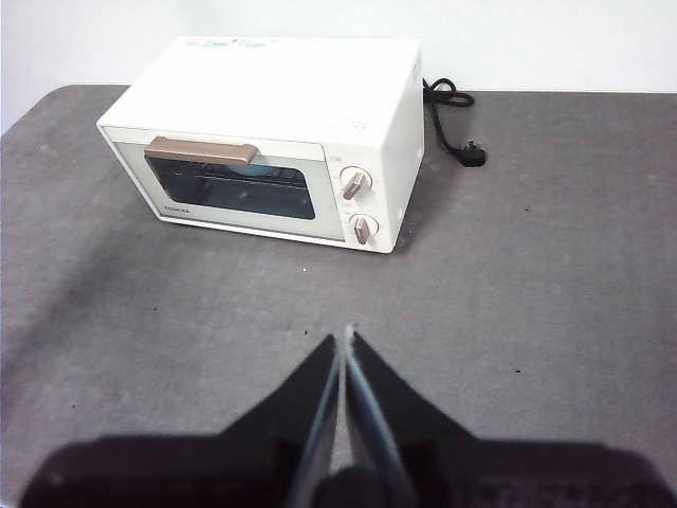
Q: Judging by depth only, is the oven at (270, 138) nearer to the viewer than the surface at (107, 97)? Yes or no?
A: Yes
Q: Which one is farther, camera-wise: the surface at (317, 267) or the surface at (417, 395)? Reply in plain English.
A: Probably the surface at (317, 267).
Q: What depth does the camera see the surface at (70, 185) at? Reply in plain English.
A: Depth: 83.1 cm.
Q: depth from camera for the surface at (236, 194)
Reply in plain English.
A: Close to 61.9 cm.
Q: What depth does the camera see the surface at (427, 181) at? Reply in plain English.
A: 72.3 cm.
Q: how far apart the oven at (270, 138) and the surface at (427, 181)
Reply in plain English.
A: roughly 29.4 cm
